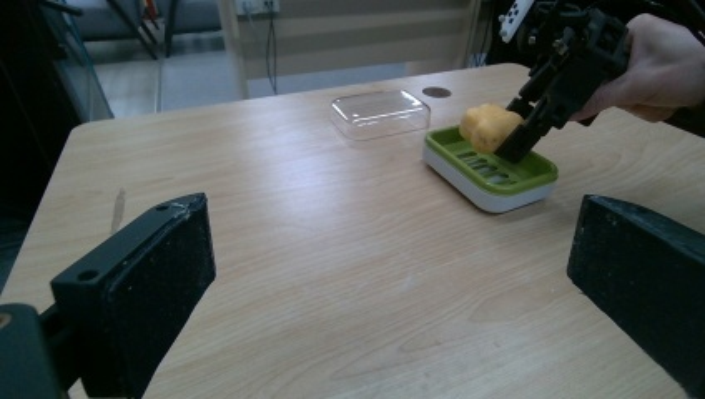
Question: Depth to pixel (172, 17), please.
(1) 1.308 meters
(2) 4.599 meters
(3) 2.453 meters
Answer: 3

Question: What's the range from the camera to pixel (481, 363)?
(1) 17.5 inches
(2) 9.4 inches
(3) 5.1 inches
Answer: 2

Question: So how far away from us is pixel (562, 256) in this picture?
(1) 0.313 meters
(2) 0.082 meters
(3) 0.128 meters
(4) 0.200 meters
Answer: 1

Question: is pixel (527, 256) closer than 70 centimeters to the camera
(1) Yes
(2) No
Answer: 1

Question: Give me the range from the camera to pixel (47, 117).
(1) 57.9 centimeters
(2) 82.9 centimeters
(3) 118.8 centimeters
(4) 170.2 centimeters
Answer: 3

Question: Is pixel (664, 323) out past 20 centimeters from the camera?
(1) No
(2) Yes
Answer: 1

